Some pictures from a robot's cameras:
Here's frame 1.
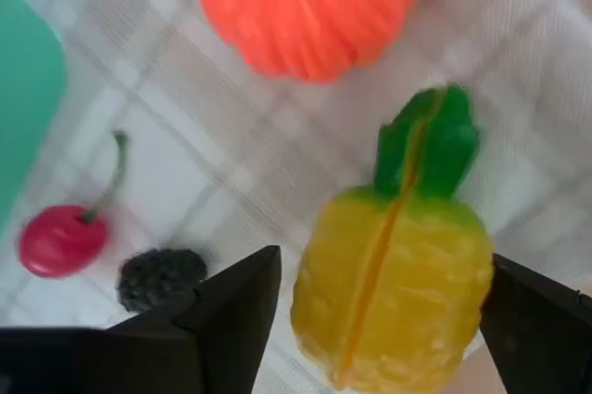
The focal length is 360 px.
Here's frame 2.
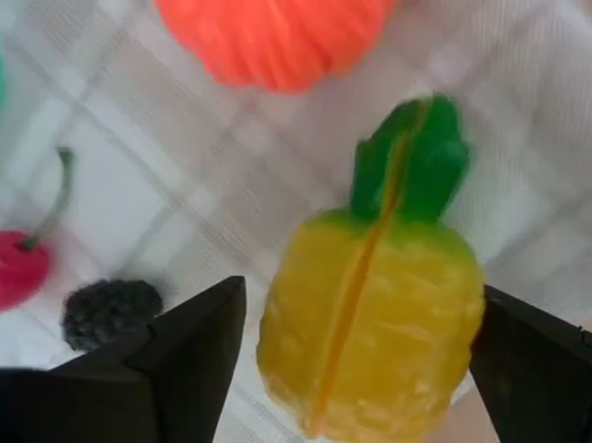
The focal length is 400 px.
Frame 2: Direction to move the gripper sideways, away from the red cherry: right.
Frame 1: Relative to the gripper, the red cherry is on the left.
